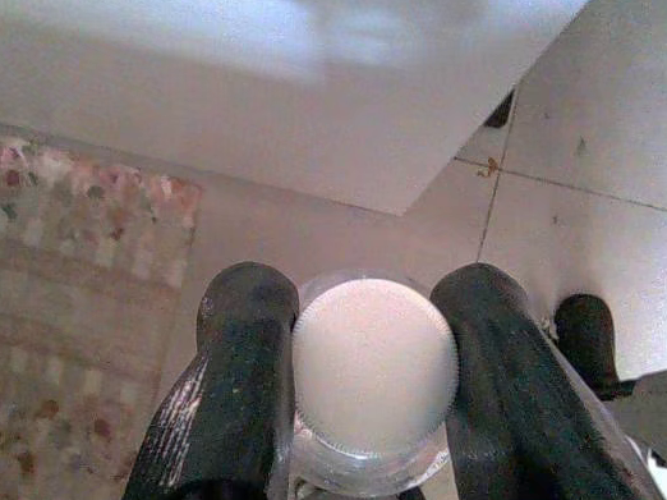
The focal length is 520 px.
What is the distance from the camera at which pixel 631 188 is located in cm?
66.9

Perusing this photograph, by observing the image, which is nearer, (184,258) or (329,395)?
(329,395)

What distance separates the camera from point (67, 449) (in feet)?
2.192

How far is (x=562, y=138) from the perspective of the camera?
0.672 m

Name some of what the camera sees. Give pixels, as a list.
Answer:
- clear jar [373,367]

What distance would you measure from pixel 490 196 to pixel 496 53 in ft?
1.619

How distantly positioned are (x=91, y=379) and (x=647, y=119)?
2.613 feet

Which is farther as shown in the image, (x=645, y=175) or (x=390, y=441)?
(x=645, y=175)

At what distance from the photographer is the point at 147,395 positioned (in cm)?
67.4

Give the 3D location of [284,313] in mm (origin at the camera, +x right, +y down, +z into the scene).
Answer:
(-8, 10, 83)

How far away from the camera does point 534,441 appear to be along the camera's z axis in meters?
0.060

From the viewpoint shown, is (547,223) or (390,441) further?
(547,223)

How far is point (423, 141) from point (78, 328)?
554mm

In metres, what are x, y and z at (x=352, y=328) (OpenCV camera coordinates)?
(0.003, 0.013, 0.085)

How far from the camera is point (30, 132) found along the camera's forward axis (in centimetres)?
69.4

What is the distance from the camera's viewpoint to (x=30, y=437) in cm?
66.9

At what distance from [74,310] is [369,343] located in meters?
0.695

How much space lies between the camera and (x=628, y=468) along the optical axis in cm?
5.7
